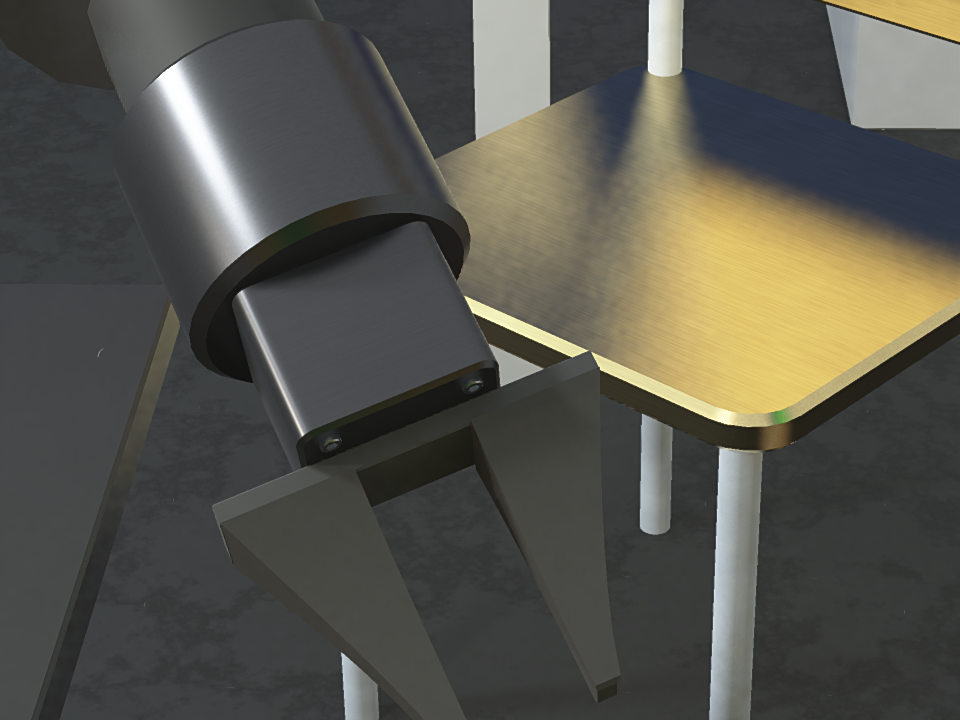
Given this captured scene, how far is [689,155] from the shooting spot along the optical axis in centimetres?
186.7

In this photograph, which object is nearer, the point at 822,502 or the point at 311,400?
the point at 311,400

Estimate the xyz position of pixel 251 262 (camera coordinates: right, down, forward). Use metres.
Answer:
(-0.051, -0.022, 0.537)

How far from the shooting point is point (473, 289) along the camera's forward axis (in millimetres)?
1687

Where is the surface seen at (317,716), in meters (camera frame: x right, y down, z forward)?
(-0.136, 0.298, 2.010)

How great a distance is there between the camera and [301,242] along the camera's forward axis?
1.762 feet

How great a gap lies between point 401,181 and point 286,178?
1.04 inches

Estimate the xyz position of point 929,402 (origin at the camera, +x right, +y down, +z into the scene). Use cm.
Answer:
(45.2, 4.3, 242.4)

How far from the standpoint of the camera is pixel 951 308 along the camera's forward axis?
5.431 feet

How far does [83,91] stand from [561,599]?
2.69 metres

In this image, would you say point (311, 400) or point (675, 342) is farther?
point (675, 342)

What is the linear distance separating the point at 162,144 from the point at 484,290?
3.712 feet

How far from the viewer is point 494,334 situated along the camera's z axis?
1663mm

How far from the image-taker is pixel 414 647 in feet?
1.70

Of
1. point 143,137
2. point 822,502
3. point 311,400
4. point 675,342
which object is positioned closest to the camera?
point 311,400

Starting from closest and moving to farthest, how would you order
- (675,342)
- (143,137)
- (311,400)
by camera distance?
(311,400) < (143,137) < (675,342)

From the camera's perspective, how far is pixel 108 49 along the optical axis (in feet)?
1.94

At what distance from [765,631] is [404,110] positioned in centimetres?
157.8

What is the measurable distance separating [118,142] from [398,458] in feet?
0.35

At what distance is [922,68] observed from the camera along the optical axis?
9.628 ft

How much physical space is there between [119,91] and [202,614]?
5.175 ft

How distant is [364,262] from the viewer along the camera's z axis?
54.3 cm

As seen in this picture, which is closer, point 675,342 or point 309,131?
point 309,131
